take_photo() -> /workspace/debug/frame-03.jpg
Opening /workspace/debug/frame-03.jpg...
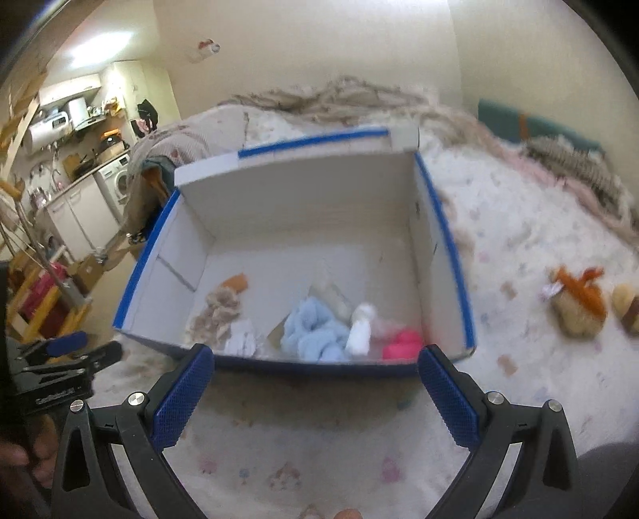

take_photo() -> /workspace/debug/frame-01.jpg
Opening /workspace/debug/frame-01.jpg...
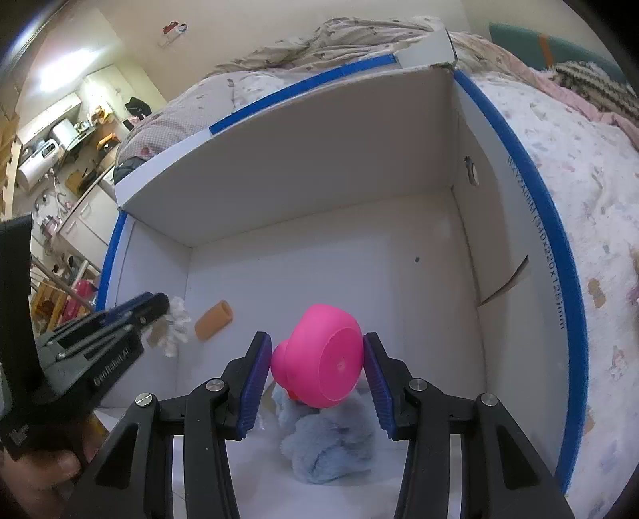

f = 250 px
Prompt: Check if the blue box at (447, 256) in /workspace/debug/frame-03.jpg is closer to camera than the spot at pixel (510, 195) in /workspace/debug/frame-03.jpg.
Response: Yes

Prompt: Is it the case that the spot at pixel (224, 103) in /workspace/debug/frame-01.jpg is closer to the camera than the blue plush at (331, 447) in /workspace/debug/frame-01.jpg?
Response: No

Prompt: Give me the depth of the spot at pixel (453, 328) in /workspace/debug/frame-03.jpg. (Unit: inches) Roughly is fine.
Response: Approximately 7 inches

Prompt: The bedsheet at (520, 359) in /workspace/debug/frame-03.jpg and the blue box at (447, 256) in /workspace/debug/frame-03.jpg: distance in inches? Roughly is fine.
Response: Approximately 7 inches

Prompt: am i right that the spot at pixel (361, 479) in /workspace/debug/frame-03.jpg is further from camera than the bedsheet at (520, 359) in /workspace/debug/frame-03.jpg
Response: No

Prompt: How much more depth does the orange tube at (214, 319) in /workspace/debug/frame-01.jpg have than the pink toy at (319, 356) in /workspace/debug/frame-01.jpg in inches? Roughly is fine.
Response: Approximately 6 inches

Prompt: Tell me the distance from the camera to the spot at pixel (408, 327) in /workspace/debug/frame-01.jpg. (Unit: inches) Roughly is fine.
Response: Approximately 7 inches

